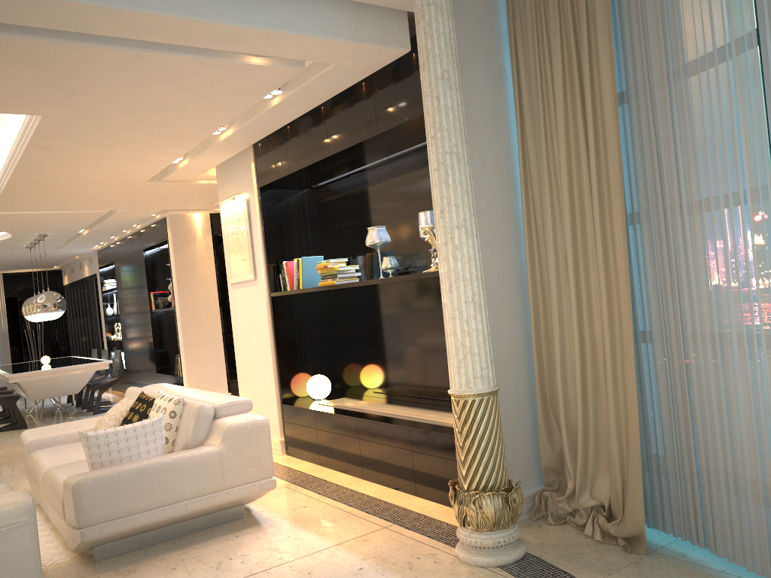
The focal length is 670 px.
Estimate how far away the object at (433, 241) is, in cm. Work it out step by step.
Edge pixels: (429, 224), (430, 272)
Physical size ~ 28.9 cm
Size in the image = sqrt((430 - 429)**2 + (272 - 224)**2) = 48 px
Distance from the camera = focal length * physical size / size in the image = 670 * 28.9 / 48 = 403.4 cm
